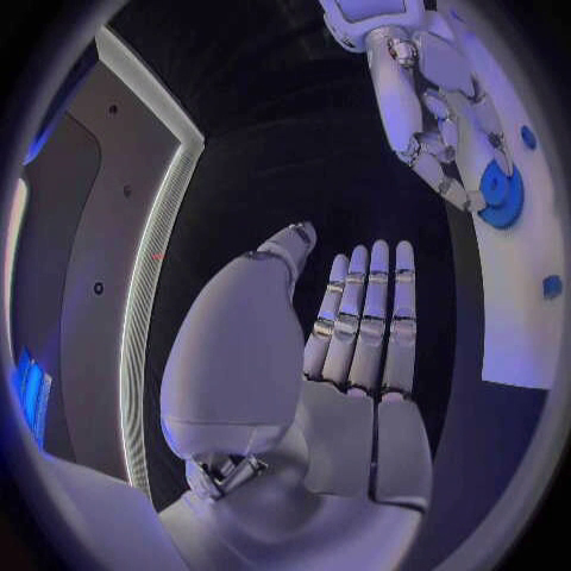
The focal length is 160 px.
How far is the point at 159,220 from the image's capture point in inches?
34.66

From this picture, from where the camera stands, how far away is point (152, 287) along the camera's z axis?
0.820 m

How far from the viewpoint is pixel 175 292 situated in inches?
29.02

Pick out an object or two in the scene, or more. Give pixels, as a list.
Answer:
- gear [501, 198]

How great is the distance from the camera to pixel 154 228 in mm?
854

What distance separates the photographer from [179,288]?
0.732 meters

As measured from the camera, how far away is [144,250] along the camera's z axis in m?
0.819

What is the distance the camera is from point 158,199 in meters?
0.907

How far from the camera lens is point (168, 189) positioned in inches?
36.90
